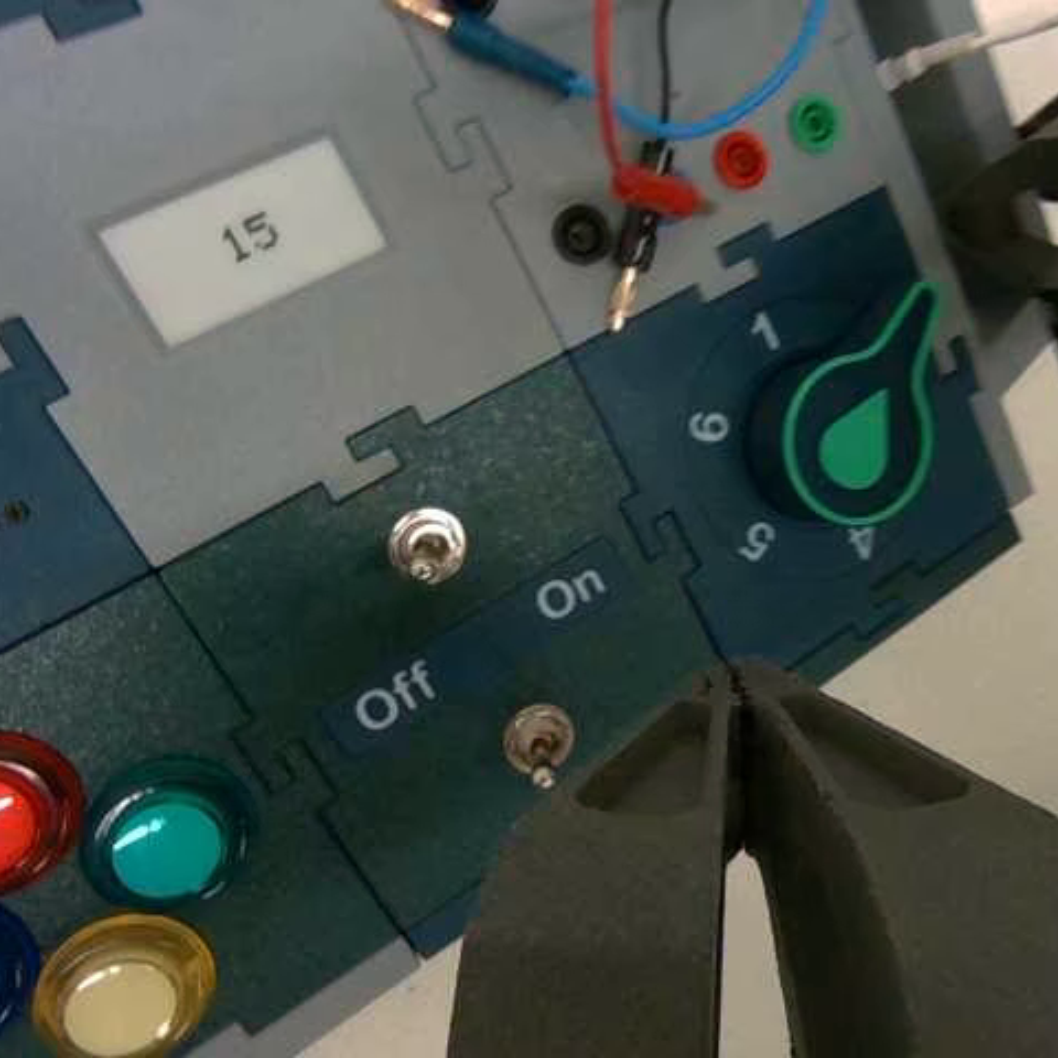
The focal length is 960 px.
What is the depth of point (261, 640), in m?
0.202
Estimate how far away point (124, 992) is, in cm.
19.2
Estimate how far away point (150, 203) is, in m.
0.187
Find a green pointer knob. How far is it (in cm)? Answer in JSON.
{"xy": [840, 428], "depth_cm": 23.0}
